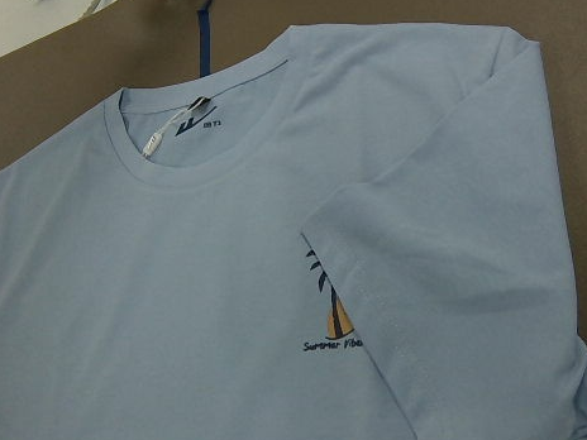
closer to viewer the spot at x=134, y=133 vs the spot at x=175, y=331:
the spot at x=175, y=331
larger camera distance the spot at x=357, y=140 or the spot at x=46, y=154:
the spot at x=46, y=154
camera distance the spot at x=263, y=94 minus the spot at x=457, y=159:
9.5 centimetres
